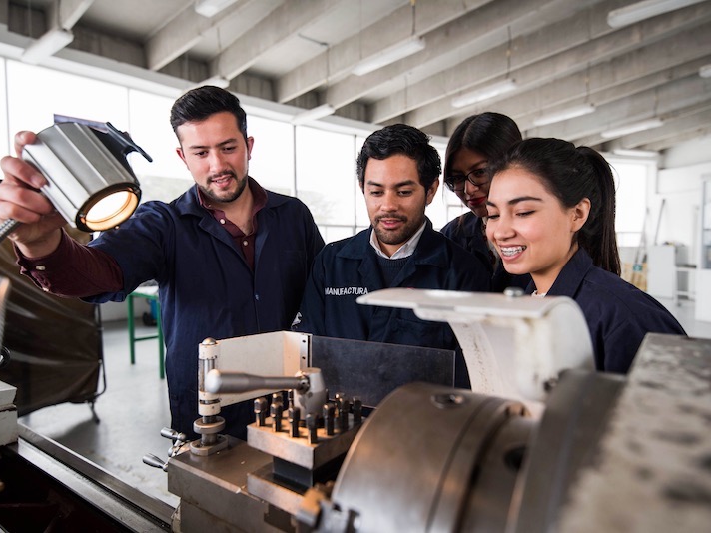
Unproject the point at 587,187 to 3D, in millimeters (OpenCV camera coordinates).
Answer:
(604, -206, 1157)

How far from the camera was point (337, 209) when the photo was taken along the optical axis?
8082 mm

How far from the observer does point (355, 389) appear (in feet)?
2.78

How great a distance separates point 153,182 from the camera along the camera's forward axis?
612 centimetres

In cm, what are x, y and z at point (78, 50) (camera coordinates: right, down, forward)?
(-309, -241, 501)

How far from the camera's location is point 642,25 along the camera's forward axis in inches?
206

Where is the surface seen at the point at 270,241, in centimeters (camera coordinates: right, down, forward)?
(-30, -9, 158)

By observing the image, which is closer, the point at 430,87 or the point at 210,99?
the point at 210,99

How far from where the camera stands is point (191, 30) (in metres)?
4.91

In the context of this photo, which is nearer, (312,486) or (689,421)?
(689,421)

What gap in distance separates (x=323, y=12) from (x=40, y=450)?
4553 millimetres

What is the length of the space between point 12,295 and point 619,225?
39.9 feet

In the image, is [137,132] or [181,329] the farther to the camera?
[137,132]

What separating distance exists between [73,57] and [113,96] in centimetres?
67

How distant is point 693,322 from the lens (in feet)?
21.3

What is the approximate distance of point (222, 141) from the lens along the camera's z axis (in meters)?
1.47

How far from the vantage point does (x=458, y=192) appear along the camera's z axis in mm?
1823

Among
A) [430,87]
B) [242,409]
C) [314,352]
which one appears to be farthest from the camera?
[430,87]

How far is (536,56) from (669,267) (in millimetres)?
5417

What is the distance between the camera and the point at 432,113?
8237 mm

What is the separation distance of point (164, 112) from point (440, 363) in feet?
20.7

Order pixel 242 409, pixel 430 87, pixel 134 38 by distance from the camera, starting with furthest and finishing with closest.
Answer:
pixel 430 87 → pixel 134 38 → pixel 242 409

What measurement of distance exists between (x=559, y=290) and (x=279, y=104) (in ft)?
21.3
